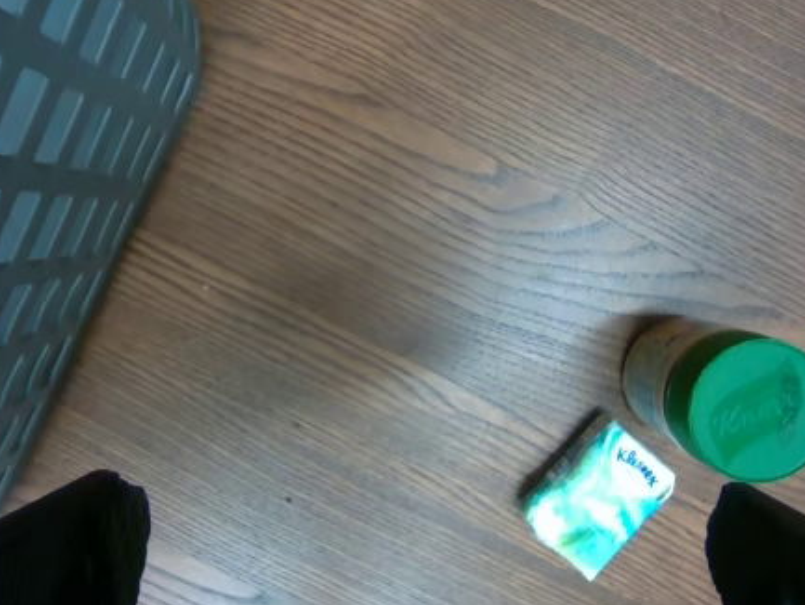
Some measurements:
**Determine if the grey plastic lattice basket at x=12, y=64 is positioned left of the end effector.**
Yes

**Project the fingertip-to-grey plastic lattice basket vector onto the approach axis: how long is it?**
10.1 centimeters

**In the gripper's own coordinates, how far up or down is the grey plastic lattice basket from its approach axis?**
Up by 5.7 centimeters

